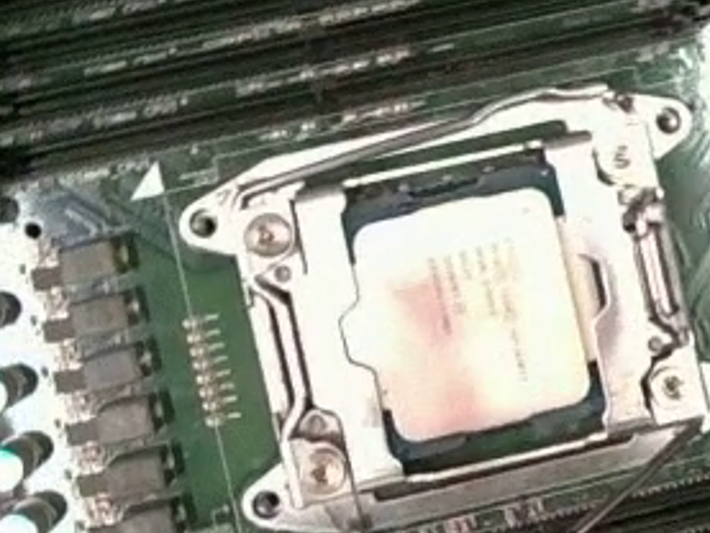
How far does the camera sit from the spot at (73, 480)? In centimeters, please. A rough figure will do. 21 cm.
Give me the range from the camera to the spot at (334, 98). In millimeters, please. 197 mm.
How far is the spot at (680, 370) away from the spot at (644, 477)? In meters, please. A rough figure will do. 0.02 m.
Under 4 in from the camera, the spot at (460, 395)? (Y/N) N.
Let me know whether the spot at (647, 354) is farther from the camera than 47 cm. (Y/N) N.
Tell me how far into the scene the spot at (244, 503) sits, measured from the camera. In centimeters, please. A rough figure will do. 20 cm.
